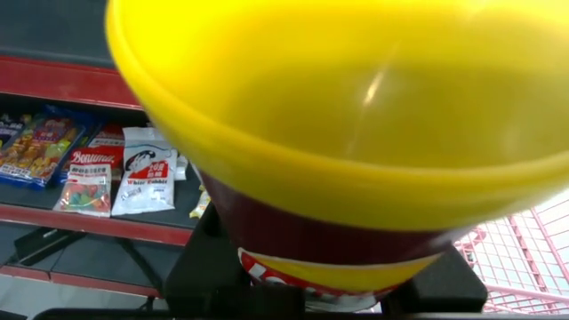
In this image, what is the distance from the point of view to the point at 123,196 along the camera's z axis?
66.0cm

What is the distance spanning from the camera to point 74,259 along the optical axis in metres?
0.986

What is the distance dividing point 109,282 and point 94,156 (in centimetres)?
49.7

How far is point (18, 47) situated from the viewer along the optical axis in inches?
12.47

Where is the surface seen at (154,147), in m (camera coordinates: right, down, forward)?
(-0.313, -0.034, 0.706)

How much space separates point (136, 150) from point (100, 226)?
18.9 cm

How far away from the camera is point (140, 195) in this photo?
0.659 meters

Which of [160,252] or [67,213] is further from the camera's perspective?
[160,252]

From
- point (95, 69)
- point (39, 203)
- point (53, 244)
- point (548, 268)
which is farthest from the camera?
point (53, 244)

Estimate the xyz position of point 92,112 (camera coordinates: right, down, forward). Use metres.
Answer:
(-0.526, -0.134, 0.799)

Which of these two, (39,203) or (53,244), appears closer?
(39,203)

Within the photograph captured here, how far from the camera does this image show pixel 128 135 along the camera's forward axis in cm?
71.6

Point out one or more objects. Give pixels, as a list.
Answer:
- red wire cart (524,267)
- yellow lid (337,116)

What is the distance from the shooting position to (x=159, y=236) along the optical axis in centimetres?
66.3

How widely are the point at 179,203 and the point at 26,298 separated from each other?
792mm

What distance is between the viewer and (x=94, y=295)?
3.277 feet

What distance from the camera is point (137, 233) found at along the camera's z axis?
666 millimetres

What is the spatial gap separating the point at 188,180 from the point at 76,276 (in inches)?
24.06
